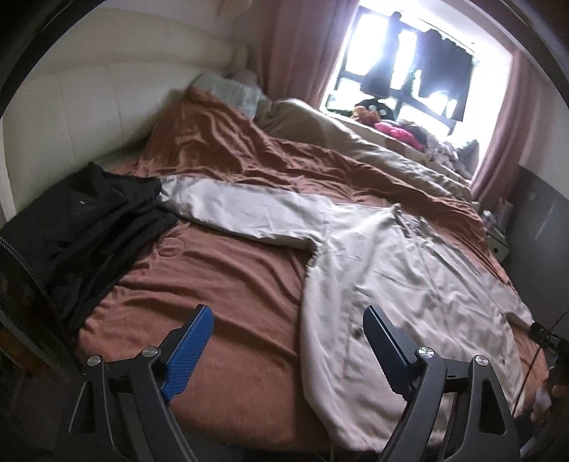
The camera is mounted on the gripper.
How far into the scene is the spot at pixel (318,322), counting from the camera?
The spot at pixel (318,322) has a depth from the camera of 28.8 centimeters.
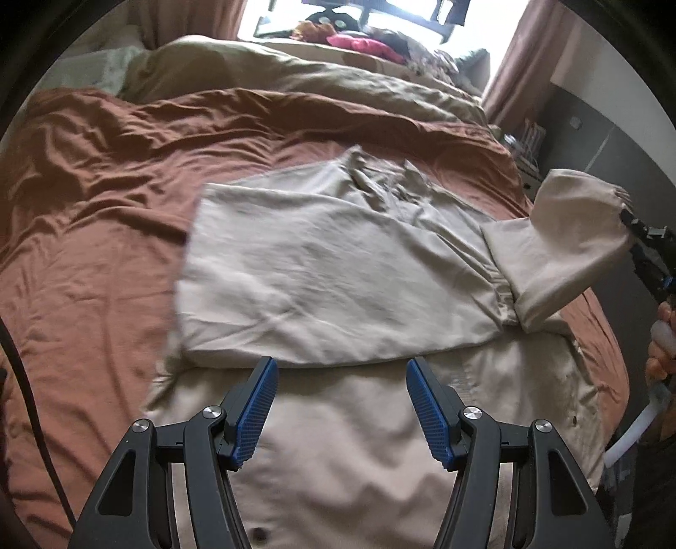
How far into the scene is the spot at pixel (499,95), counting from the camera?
The spot at pixel (499,95) has a depth from the camera of 101.1 centimeters.
